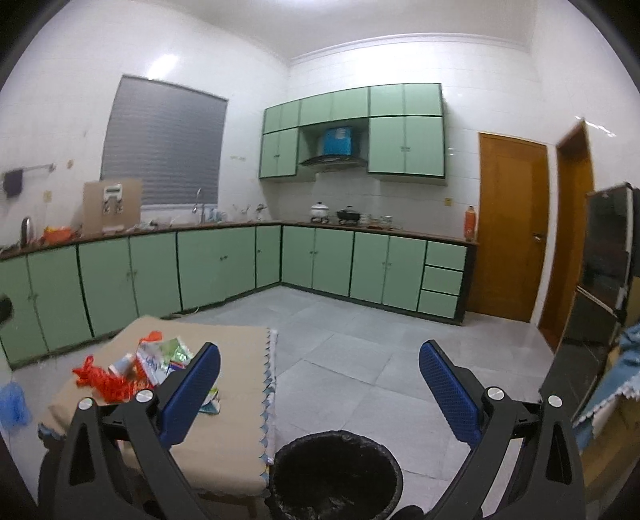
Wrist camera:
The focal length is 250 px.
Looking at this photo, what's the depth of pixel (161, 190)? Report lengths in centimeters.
195.8 centimeters.
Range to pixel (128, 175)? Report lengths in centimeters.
160.3 centimeters.
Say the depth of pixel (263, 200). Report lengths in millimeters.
3229 millimeters.
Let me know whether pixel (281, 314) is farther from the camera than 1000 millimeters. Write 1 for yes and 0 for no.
1
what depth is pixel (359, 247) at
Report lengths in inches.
94.1 inches.
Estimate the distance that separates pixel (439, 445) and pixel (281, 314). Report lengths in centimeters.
169.0 centimeters.
